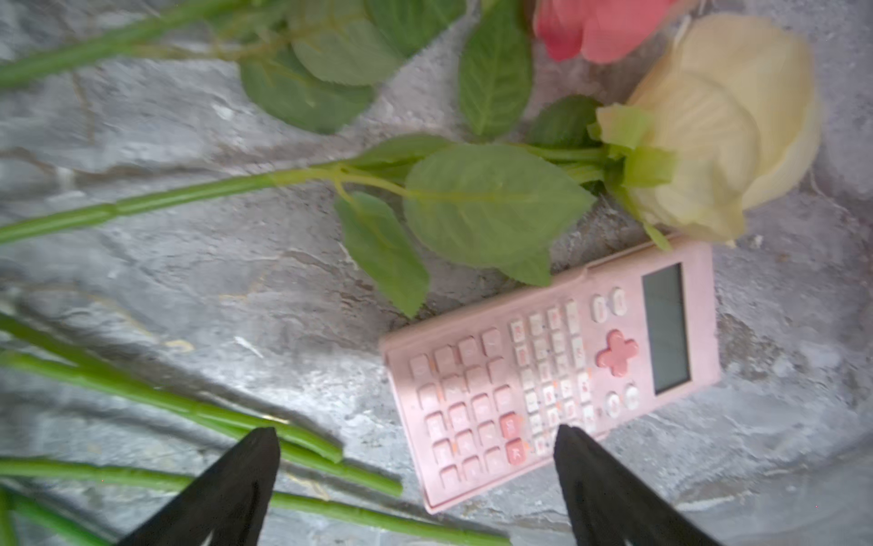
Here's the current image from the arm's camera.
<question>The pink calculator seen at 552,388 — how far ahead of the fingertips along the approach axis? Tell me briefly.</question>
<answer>Approx. 4.6 centimeters.</answer>
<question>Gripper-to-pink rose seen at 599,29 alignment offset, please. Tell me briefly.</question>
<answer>About 6.4 centimeters right and 11.1 centimeters up.</answer>
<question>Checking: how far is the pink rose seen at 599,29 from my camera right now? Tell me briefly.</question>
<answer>11.0 centimeters, roughly.</answer>
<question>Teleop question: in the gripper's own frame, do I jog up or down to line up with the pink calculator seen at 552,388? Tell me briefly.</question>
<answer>It's down.</answer>
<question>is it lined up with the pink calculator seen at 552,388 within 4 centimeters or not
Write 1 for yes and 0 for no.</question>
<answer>0</answer>
